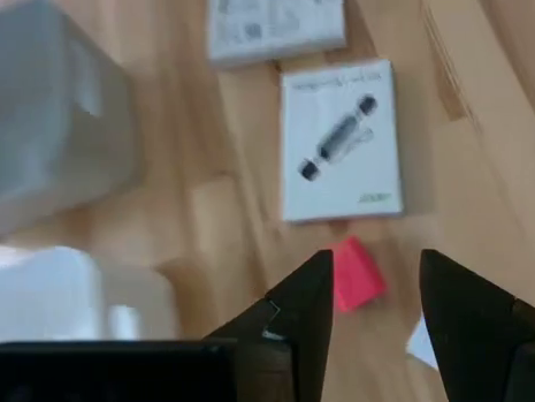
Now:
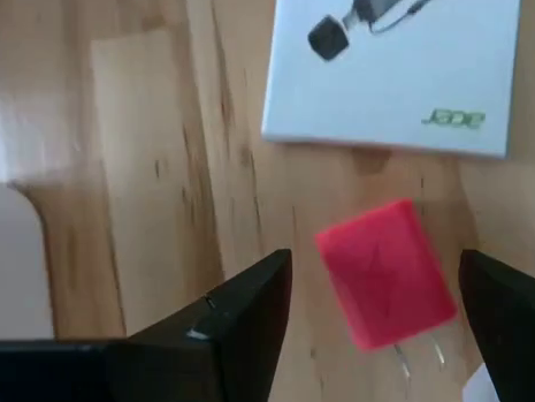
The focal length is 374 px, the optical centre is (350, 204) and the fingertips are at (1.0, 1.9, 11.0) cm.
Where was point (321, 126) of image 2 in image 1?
[311, 212]
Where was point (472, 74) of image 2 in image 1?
[379, 175]
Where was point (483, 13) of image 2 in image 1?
[380, 146]
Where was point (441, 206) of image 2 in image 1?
[378, 244]
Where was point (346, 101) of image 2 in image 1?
[321, 198]
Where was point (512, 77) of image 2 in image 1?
[398, 174]
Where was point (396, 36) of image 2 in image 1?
[341, 163]
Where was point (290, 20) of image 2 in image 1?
[290, 163]
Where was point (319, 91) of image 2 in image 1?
[308, 195]
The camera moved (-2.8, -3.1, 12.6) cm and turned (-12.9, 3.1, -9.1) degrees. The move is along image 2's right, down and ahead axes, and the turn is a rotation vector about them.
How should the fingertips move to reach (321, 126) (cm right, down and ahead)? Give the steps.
Match in image 1: (311, 212)
Lens distortion: small
With the camera's turn undone = (311, 212) rotated by (12.9, -3.1, 9.1) degrees = (295, 119)
Shift in x = 295 - 321 = -26 px
Pixels from centre = 295 - 350 = -55 px
Depth = (focal length * move right - pixels from centre * move ahead) / shift = (374 * (-2.8) - (-55) * 12.6) / (-26) = (-1047.2 - (-693)) / (-26) = -354.2 / (-26) = 13.6 cm
Right of the camera = (x - centre x) * depth / focal length = (321 - 350) * 13.6 / 374 = -1.1 cm
Down from the camera = (y - centre y) * depth / focal length = (126 - 204) * 13.6 / 374 = -2.8 cm
Offset = (right, down, depth) - fingertips = (-1.1, -2.8, 13.6) - (1.0, 1.9, 11.0) = (-2.1, -4.7, 2.6) cm
Would the fingertips close on that exact spot? no
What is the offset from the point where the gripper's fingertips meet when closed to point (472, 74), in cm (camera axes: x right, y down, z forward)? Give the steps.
Match in image 1: (379, 175)
Lens distortion: small
With the camera's turn undone = (379, 175) rotated by (12.9, -3.1, 9.1) degrees = (371, 91)
Shift in x = 371 - 472 = -101 px
Pixels from centre = 371 - 350 = 21 px
Depth = (focal length * move right - pixels from centre * move ahead) / shift = (374 * (-2.8) - 21 * 12.6) / (-101) = (-1047.2 - 264.6) / (-101) = -1311.8 / (-101) = 13.0 cm
Right of the camera = (x - centre x) * depth / focal length = (472 - 350) * 13.0 / 374 = 4.2 cm
Down from the camera = (y - centre y) * depth / focal length = (74 - 204) * 13.0 / 374 = -4.5 cm
Offset = (right, down, depth) - fingertips = (4.2, -4.5, 13.0) - (1.0, 1.9, 11.0) = (3.2, -6.4, 2.0) cm
Would the fingertips close on that exact spot? no
